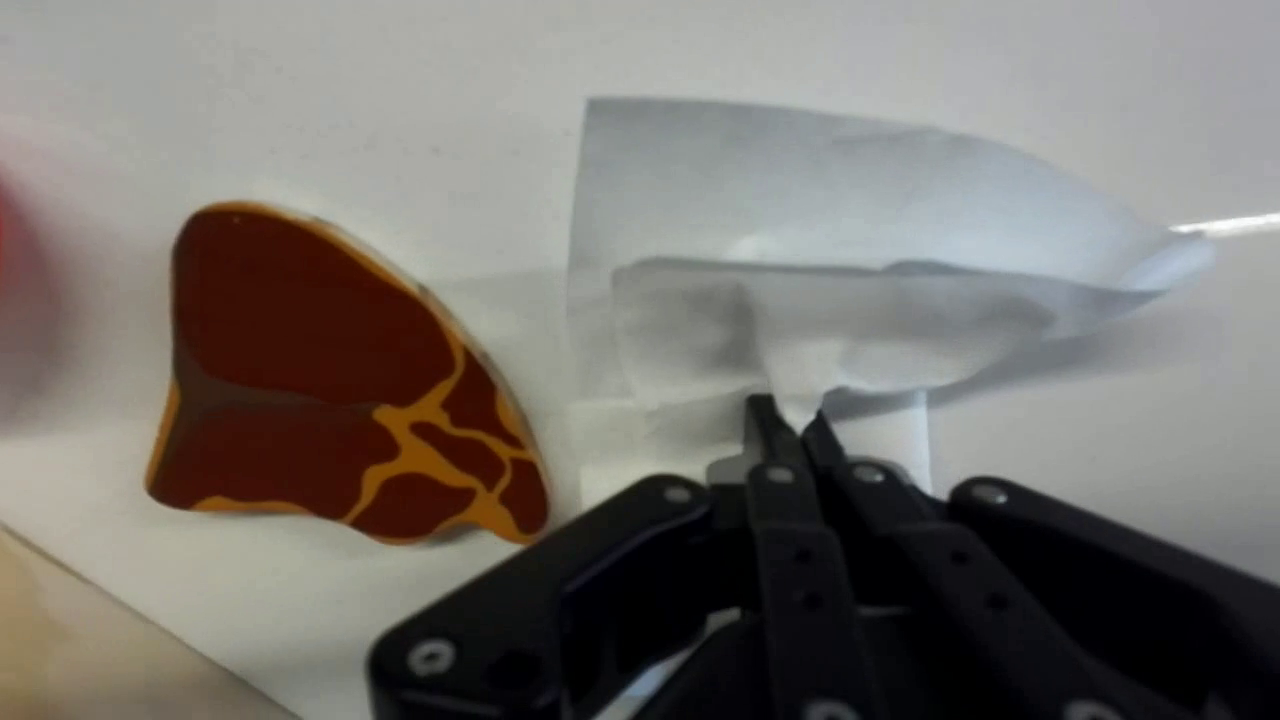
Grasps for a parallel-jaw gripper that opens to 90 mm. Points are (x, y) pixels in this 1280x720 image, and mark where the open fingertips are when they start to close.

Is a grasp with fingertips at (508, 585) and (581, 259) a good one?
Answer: No

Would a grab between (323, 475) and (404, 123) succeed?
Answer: No

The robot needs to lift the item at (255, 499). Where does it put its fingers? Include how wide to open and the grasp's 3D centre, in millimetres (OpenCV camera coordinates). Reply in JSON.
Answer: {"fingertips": [[116, 450], [526, 340]], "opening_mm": 89, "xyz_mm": [-69, 7, 159]}

